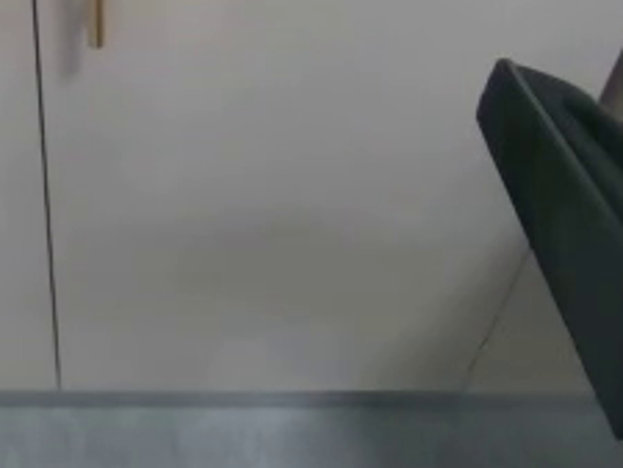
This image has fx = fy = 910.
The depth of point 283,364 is 89.5 centimeters.
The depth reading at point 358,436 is 102.4 centimeters.
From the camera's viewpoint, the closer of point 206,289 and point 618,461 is point 206,289.
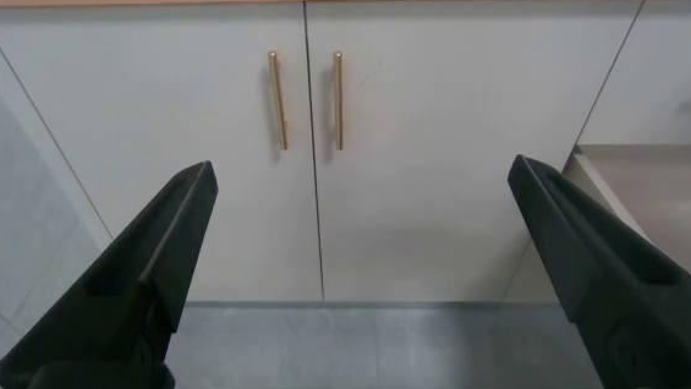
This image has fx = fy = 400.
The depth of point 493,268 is 81.4 centimeters.
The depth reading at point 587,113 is 57.1 centimeters.
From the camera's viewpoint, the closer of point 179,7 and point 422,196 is point 179,7.
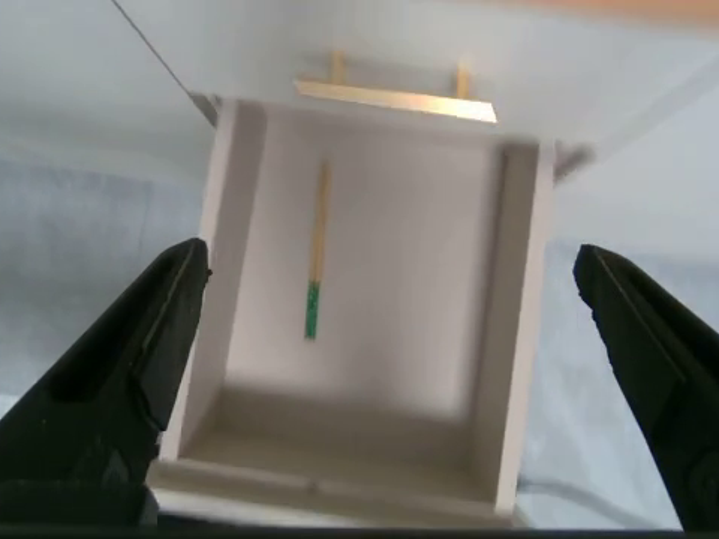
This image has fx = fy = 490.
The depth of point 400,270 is 63.0 centimeters.
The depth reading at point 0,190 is 100.3 centimeters.
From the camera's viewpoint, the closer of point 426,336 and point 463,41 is point 463,41.
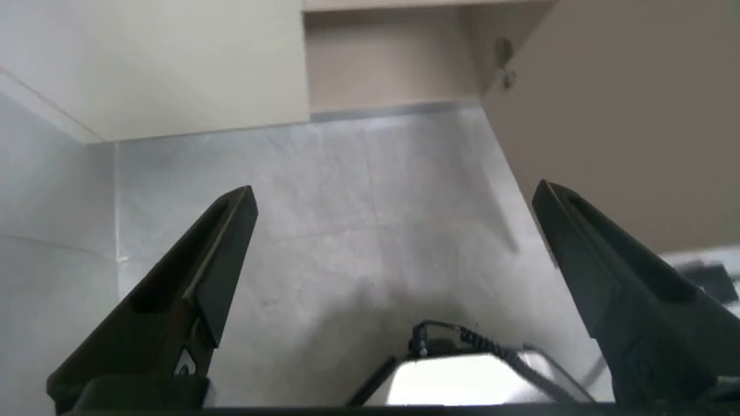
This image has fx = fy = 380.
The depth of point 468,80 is 79.5 centimeters.
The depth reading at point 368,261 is 84.7 centimeters.
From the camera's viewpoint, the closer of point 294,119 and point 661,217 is point 661,217.
